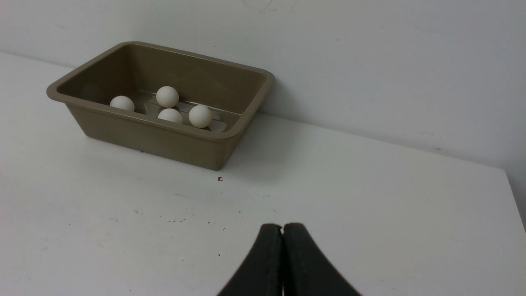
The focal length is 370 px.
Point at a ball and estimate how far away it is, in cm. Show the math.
Location: (167, 95)
Opposite edges: (155, 97), (178, 97)
Apparent size = 178 - 155 = 23 px
True size ≈ 4.0 cm
Depth = focal length * true size / apparent size = 370 * 4.0 / 23 = 64.3 cm
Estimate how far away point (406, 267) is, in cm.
47.3
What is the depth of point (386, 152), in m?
0.663
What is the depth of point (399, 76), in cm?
61.3
